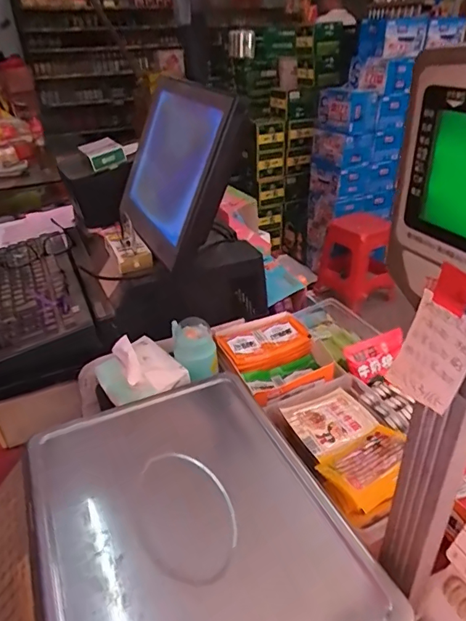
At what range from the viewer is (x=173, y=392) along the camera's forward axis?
1.874 feet

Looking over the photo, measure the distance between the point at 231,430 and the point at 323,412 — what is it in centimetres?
12.7

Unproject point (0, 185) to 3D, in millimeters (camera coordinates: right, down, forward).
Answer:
(-1050, -566, 2077)

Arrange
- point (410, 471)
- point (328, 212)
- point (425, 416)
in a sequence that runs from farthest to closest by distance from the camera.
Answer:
point (328, 212) → point (410, 471) → point (425, 416)

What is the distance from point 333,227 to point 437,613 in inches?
87.66

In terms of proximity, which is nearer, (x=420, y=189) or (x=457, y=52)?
(x=457, y=52)

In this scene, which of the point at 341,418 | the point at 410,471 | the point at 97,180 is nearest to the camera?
the point at 410,471

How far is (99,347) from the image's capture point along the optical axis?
2.240 feet

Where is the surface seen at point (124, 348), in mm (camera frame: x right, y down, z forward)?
(-148, 52, 627)

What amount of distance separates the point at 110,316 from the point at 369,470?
40.6 centimetres

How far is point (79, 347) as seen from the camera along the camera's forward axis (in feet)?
2.19

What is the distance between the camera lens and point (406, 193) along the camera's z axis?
11.01 inches

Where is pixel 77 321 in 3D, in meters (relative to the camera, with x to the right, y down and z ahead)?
(-0.224, 0.016, 0.665)

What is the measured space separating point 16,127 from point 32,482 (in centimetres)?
247.9

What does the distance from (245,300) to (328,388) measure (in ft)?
0.69

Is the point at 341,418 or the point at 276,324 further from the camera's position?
the point at 276,324

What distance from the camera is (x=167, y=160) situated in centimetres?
81.6

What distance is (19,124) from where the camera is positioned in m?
2.49

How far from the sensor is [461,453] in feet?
1.03

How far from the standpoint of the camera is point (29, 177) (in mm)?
2094

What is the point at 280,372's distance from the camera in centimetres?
71.4

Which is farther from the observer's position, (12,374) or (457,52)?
(12,374)

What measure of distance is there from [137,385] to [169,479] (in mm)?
145
